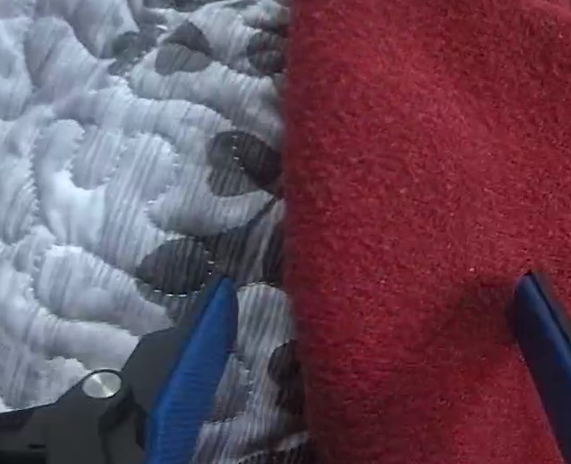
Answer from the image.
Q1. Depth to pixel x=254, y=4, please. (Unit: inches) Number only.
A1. 5.9

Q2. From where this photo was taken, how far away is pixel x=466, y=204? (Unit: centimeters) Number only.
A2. 11.8

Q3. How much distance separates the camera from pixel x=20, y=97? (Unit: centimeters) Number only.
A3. 15.5

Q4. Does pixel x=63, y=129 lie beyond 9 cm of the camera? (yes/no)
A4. yes

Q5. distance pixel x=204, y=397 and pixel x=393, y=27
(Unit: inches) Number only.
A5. 3.9

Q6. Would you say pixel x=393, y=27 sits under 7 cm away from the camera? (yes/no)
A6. no

